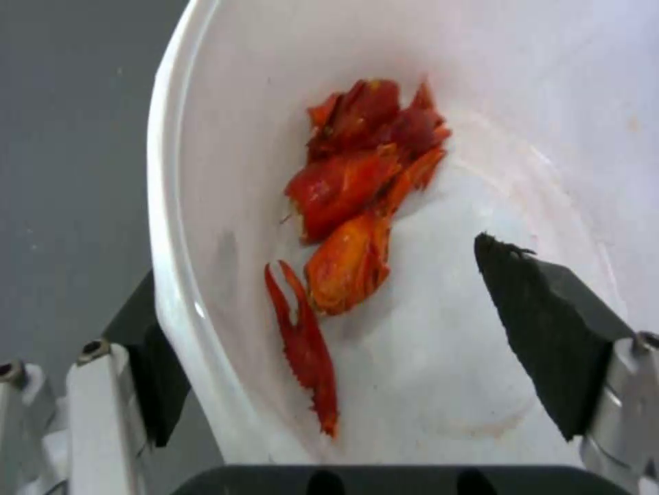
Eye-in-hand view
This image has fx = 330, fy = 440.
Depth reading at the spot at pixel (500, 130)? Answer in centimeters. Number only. 18
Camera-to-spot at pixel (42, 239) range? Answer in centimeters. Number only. 17
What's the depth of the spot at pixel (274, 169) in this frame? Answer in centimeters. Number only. 16
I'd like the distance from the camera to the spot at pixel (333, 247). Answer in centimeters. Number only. 15
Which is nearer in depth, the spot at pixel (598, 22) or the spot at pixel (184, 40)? spot at pixel (184, 40)
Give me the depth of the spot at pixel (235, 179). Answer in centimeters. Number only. 13
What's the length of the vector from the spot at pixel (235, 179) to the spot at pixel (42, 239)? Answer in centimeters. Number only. 12
